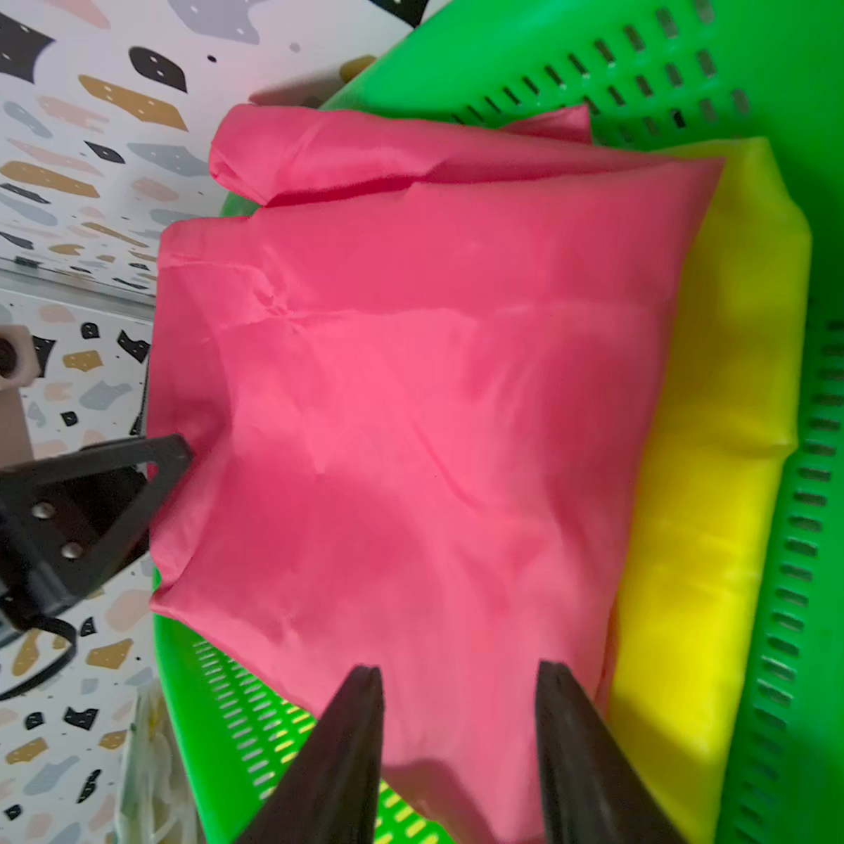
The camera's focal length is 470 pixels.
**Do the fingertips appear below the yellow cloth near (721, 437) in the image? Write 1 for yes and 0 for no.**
1.

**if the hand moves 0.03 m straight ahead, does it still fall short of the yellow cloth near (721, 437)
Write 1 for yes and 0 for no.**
1

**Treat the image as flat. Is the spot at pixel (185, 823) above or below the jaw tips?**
The spot at pixel (185, 823) appears below the jaw tips in the image.

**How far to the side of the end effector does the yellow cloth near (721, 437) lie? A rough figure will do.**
For the yellow cloth near (721, 437): 7 cm to the right.

